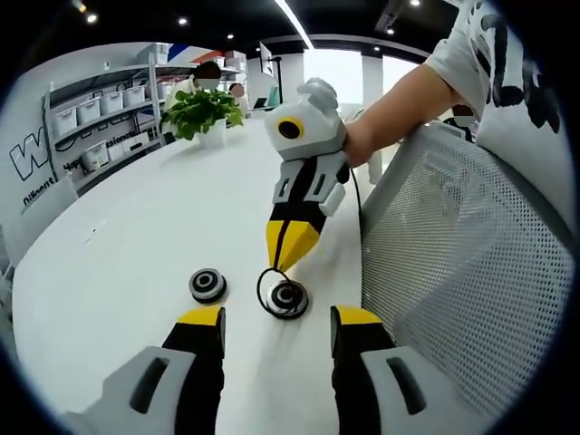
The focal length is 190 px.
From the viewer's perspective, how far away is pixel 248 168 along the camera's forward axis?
519 mm

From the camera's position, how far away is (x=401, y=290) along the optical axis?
197 millimetres

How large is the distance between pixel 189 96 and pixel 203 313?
919 mm

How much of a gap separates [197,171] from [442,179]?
1.971 ft

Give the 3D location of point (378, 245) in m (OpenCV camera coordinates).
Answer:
(0.143, 0.039, 0.277)

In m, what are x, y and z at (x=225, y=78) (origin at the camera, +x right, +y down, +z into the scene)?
(-1.405, -3.215, 3.300)

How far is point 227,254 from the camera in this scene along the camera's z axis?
0.835ft

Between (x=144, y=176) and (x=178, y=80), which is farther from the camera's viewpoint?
(x=178, y=80)

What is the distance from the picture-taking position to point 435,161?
188 mm

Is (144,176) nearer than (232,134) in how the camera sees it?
Yes

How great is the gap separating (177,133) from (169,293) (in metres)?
0.770

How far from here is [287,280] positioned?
19.2 centimetres

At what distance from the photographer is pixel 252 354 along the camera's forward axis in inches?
5.73

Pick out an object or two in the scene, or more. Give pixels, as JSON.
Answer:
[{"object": "thin black rubber ring", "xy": [259, 288]}]

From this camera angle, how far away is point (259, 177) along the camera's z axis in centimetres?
46.2

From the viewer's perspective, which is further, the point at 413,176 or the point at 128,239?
the point at 128,239

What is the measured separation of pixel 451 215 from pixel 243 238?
0.279 metres

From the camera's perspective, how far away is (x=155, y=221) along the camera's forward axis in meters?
0.325
